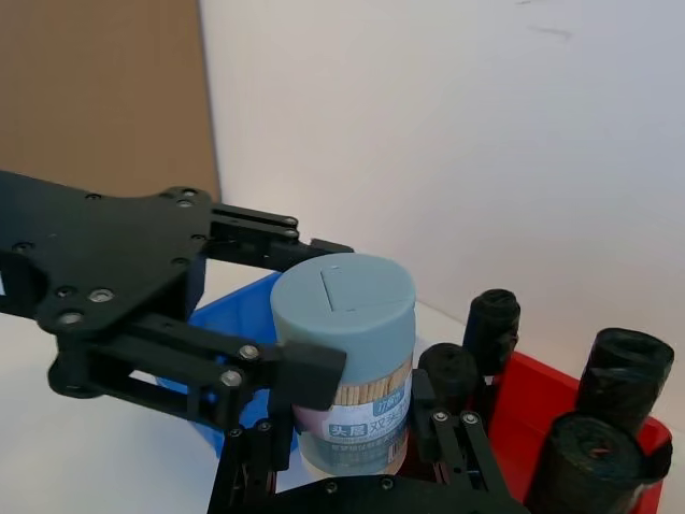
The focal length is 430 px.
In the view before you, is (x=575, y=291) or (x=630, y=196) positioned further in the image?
(x=575, y=291)

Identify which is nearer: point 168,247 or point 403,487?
point 403,487

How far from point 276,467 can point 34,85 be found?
2.240ft

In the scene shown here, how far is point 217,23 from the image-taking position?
691mm

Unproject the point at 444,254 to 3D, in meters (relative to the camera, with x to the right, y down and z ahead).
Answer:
(0.134, -0.003, 0.557)

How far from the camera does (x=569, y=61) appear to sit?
389 millimetres

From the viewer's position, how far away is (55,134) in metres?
0.627

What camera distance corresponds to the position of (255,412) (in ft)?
1.421

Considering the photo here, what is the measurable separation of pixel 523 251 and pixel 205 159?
0.610 m

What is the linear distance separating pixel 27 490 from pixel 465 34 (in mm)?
596

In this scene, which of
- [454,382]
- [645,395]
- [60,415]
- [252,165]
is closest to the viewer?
[454,382]

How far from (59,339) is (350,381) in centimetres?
7.6

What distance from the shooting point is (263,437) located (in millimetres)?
138

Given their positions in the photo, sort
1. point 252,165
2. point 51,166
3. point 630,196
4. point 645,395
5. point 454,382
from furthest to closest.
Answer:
point 252,165, point 51,166, point 630,196, point 645,395, point 454,382

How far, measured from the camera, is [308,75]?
605 millimetres

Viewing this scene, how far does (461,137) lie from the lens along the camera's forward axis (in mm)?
485

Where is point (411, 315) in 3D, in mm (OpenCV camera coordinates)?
(21, 18, 129)

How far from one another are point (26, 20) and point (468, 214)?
0.628m

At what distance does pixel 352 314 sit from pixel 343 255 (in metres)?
0.031

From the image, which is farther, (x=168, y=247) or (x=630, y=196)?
(x=630, y=196)

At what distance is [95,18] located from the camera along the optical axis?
60.4cm

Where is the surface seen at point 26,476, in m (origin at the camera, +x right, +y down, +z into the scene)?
(-0.279, 0.194, 0.369)

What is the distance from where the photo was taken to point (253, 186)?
79.2 centimetres
